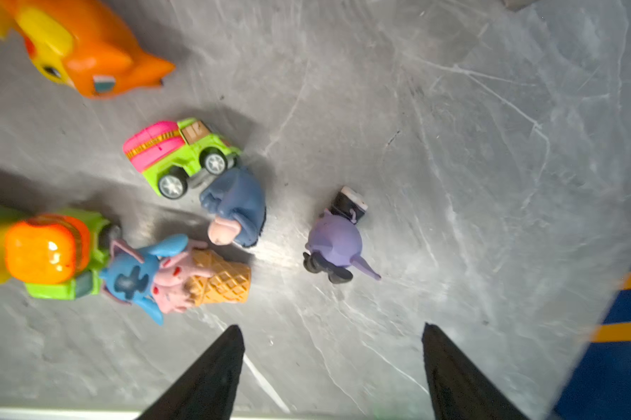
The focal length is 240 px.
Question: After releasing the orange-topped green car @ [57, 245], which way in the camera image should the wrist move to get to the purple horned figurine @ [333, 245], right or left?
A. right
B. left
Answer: A

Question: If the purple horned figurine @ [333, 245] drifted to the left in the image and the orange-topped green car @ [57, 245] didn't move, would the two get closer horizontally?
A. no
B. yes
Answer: B

